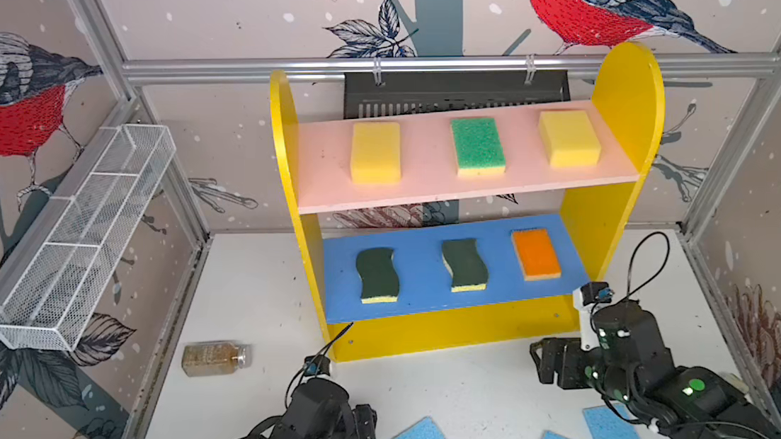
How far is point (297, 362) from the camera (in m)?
1.01
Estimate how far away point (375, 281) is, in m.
0.93
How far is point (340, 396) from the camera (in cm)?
64.1
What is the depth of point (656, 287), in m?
1.12
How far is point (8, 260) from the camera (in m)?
0.70
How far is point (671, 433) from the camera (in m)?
0.54
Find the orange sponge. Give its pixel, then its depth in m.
(538, 260), 0.967 m
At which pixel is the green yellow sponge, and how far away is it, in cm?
(479, 154), 73.9 cm
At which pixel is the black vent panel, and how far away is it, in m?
(367, 95), 0.956 m
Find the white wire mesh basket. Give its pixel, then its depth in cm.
(49, 307), 70.8 cm
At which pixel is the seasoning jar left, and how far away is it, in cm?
(208, 358), 96.1 cm
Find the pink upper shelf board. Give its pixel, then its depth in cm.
(427, 159), 75.8 cm
